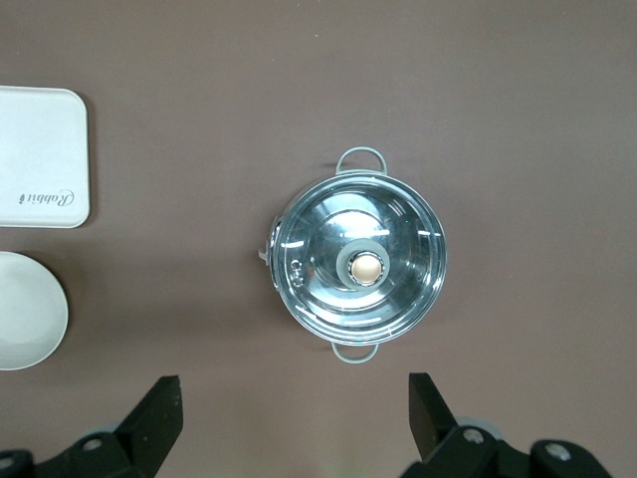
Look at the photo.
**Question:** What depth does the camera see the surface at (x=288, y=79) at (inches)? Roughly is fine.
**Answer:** About 25 inches from the camera.

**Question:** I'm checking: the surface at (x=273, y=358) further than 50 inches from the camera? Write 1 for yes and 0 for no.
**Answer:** 0

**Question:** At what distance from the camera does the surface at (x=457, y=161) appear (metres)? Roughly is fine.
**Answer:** 0.65 metres, roughly.

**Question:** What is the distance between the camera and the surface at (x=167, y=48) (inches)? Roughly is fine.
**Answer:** About 24 inches from the camera.

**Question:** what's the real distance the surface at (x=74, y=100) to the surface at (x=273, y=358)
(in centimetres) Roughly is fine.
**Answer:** About 54 centimetres, straight-line.

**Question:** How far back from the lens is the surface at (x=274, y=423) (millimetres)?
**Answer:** Roughly 687 millimetres.

